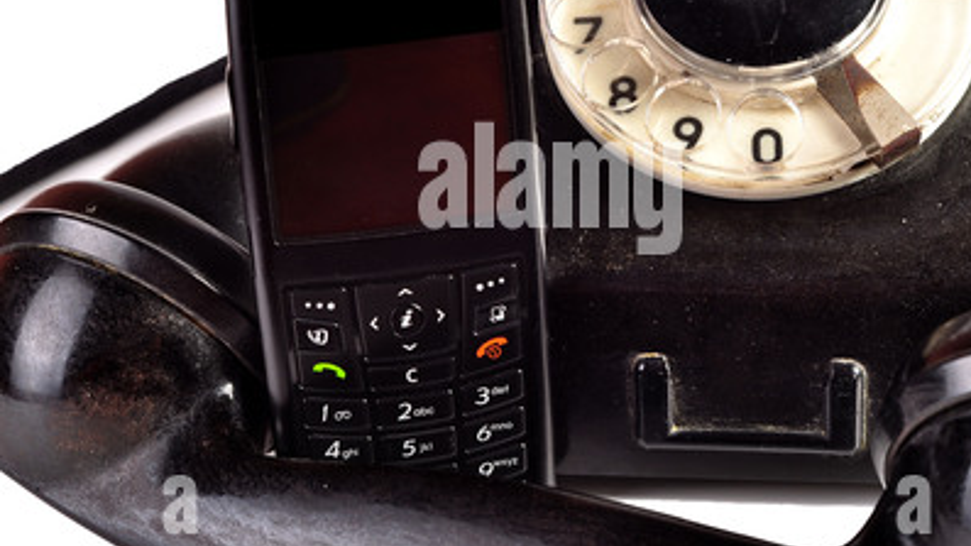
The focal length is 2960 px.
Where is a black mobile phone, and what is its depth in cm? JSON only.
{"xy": [368, 192], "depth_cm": 50.4}
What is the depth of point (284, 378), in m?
0.510
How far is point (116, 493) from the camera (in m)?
0.502
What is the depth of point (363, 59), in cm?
50.1
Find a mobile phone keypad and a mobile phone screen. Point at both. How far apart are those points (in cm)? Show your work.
Mobile phone keypad: at (414, 370), depth ≈ 50.8 cm
Mobile phone screen: at (372, 82), depth ≈ 50.2 cm
Difference across the image ≈ 5.0 cm
Depth difference = 50.8 - 50.2 = 0.6 cm
Straight-line distance = √(difference across the image² + depth difference²) = √(5.0² + 0.6²) = 5.0 cm
